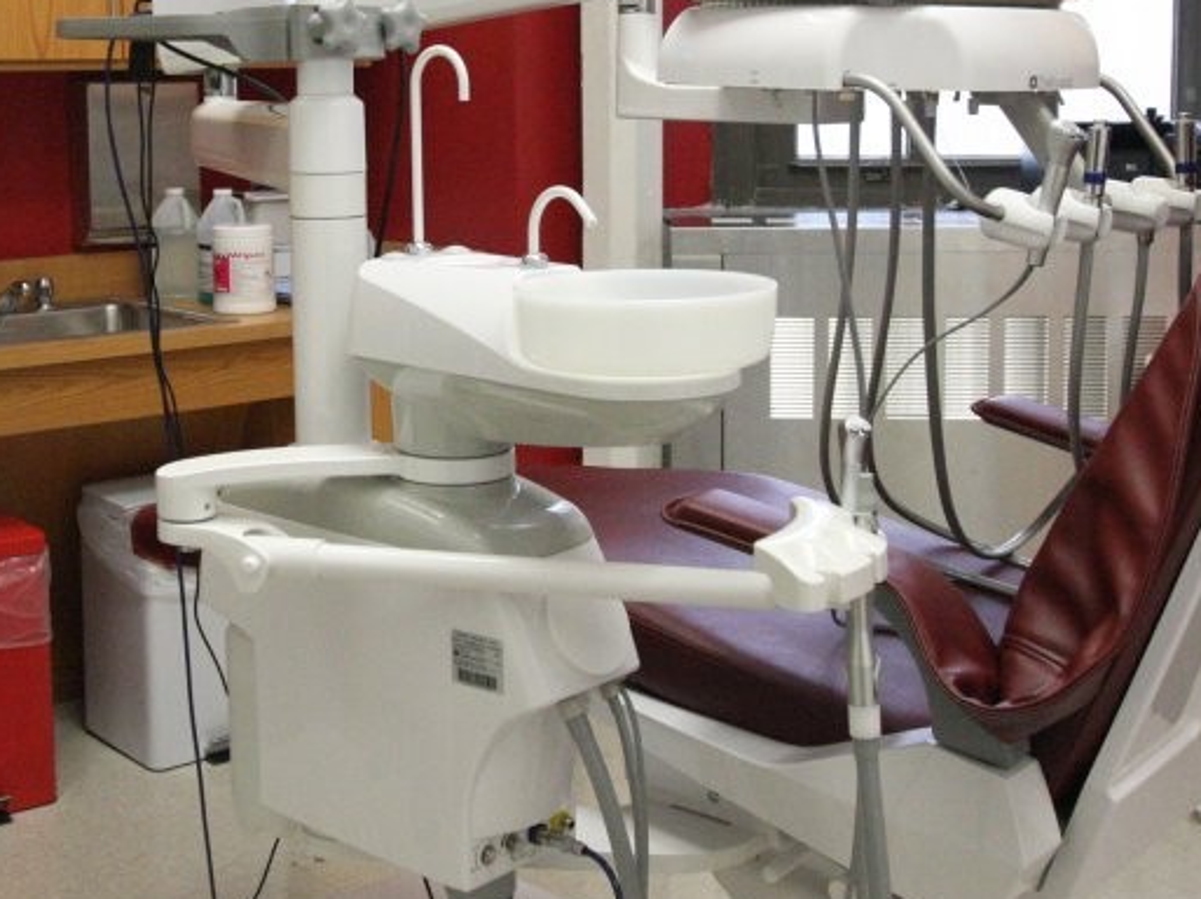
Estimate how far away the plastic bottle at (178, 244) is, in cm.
355.5
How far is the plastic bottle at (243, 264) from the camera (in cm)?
333.2
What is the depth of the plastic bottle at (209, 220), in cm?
350.2
